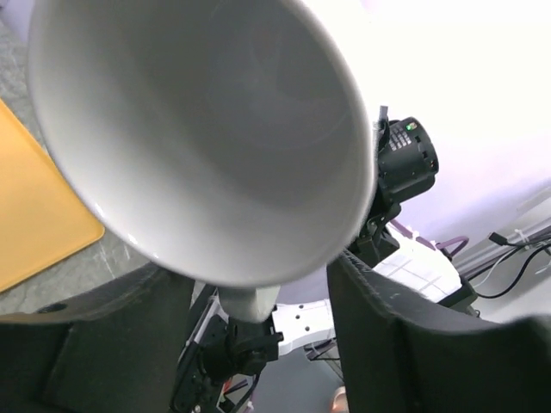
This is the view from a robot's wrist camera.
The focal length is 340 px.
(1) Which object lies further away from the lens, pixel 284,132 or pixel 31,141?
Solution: pixel 31,141
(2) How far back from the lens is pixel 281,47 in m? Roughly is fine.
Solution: 0.11 m
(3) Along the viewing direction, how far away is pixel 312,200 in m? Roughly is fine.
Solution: 0.11 m
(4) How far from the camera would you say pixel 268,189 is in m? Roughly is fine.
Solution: 0.12 m
